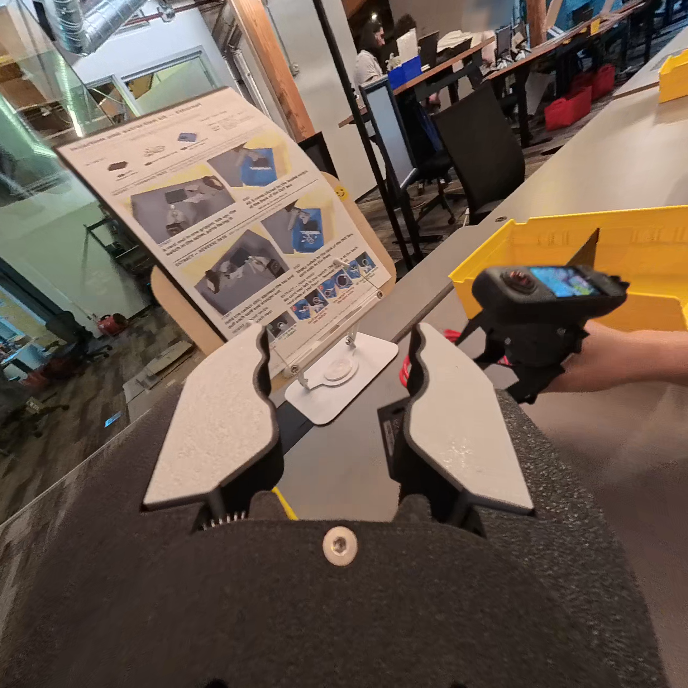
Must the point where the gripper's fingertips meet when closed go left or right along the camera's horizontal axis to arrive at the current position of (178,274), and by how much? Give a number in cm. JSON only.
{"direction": "left", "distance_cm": 21.5}

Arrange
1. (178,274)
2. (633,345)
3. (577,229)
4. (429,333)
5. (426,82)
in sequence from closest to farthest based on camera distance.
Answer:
1. (429,333)
2. (633,345)
3. (178,274)
4. (577,229)
5. (426,82)

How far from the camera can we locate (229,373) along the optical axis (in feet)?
0.306

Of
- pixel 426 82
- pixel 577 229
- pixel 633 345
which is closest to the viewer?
pixel 633 345

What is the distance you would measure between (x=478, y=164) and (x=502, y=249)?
0.969 metres

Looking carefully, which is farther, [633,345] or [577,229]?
[577,229]

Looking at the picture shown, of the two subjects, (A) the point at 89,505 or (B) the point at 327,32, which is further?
(B) the point at 327,32

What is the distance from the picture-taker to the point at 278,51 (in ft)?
7.887

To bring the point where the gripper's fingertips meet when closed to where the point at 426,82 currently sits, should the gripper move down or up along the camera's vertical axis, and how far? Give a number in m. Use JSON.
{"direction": "up", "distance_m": 1.898}

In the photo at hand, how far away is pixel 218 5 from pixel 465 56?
2.982 metres

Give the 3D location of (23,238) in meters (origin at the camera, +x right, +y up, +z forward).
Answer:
(-5.529, 1.822, 4.984)

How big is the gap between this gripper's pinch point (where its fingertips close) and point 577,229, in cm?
57.1

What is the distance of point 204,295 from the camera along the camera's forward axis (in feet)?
1.279

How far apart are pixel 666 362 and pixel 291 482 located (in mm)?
450

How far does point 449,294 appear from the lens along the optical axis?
25.70 inches

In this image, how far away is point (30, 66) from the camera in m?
2.306

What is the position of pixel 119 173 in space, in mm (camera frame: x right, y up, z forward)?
(-303, 231, 391)

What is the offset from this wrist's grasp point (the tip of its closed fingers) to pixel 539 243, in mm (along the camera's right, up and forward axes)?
(377, 185, 411)

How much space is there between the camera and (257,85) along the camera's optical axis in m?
3.876

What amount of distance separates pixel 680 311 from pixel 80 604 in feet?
1.564

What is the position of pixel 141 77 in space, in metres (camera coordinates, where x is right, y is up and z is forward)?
(-2.087, 2.739, 2.967)

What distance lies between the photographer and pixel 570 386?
0.263 metres

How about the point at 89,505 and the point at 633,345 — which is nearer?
the point at 89,505

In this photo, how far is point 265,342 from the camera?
0.117 m

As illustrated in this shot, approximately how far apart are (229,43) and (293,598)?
5.170 metres

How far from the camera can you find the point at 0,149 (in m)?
3.766

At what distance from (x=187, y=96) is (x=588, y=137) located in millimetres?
4035
